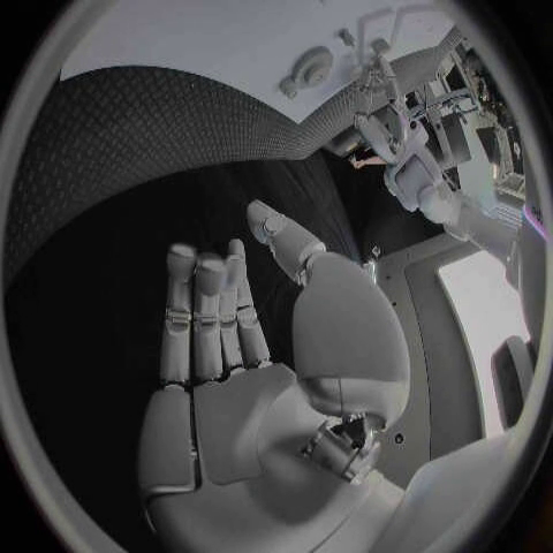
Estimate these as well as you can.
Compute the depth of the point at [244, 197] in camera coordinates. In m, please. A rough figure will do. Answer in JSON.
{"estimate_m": 0.73}
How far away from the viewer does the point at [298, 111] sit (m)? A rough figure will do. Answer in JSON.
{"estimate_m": 0.24}
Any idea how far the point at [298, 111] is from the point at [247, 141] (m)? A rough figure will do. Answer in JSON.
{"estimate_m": 0.12}
